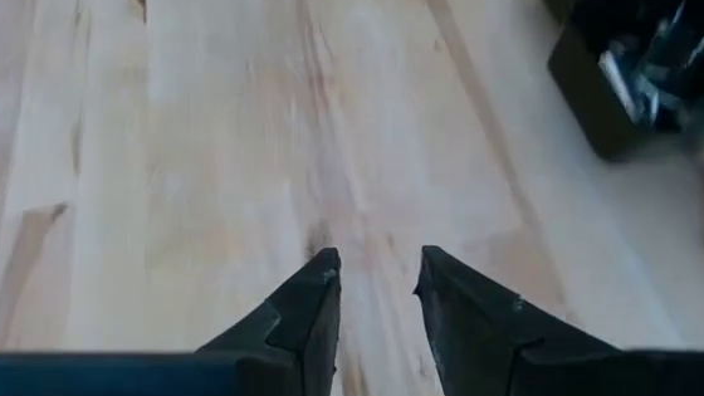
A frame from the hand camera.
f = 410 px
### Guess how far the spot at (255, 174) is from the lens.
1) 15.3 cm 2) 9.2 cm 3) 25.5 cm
3

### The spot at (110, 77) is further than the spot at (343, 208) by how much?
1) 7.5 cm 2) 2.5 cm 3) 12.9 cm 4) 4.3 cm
4

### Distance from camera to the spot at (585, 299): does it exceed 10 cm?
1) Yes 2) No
1

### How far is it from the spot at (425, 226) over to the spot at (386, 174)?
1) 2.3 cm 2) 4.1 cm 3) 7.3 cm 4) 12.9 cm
2

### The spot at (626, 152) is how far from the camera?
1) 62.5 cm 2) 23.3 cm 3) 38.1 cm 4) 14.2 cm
2

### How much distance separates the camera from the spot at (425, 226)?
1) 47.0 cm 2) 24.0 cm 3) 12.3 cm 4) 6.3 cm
2

